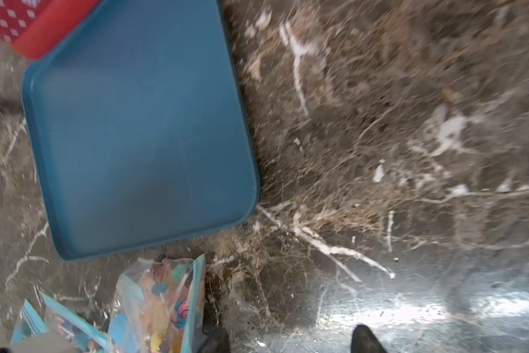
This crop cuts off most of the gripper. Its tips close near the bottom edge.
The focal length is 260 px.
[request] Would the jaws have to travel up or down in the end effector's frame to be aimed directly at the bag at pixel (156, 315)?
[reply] Down.
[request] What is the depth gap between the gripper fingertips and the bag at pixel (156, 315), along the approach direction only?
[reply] 13.7 cm.
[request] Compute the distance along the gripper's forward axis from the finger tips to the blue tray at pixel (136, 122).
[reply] 22.4 cm.
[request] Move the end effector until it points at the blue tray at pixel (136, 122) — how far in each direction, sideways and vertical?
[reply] Left 17.0 cm, then up 2.4 cm.
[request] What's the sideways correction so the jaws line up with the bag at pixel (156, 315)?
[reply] Left 14.9 cm.
